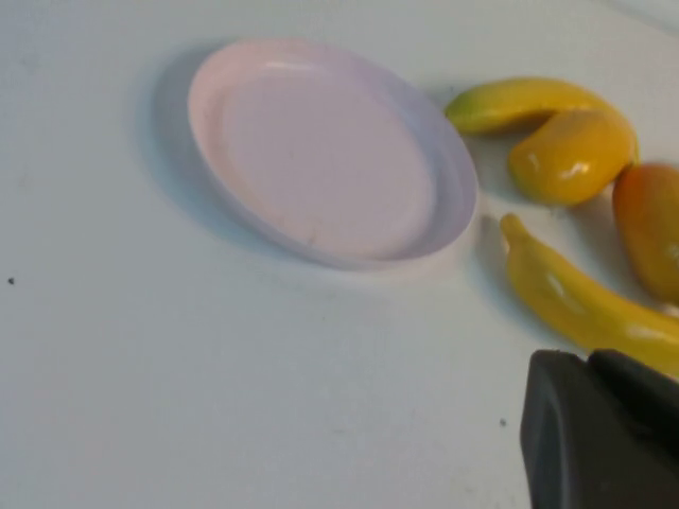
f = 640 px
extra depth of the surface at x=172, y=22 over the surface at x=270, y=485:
14.5 centimeters
